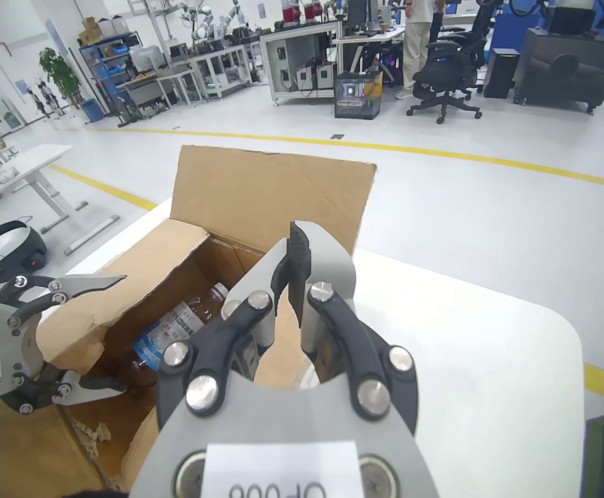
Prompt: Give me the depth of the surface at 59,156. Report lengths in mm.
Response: 1391

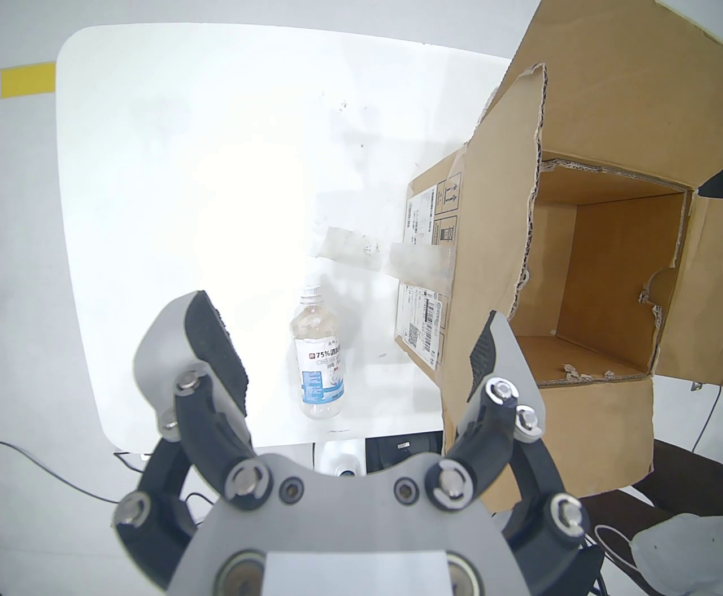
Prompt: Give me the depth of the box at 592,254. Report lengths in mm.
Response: 404

